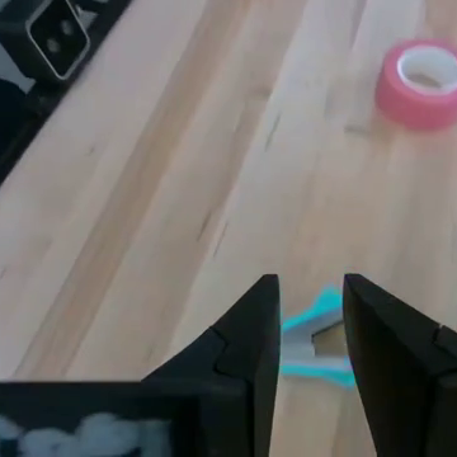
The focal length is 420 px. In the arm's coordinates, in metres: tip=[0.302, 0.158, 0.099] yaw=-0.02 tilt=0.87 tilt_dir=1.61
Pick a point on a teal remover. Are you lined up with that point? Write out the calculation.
Teal remover: at (314, 342)
Going straight down, the gripper lands at: (317, 371)
Offset right in the image: about 0.000 m
Offset up in the image: about 0.015 m
Image right, in the arm's axes = (cos(yaw), sin(yaw)) = (cos(-0.02), sin(-0.02)) = (1.000, -0.020)
Image up, in the arm's axes = (-sin(yaw), cos(yaw)) = (0.020, 1.000)
Move = offset right * image right + offset up * image up = 0.000 * (1.000, -0.020) + 0.015 * (0.020, 1.000) = (0.000, 0.015) m
Target = tip + move = (0.302, 0.158) + (0.000, 0.015) = (0.302, 0.173) m
Length of the move = sqrt(0.000^2 + 0.015^2) = 0.015 m
Lined up (within 0.02 m)? 0.015 < 0.02, so yes
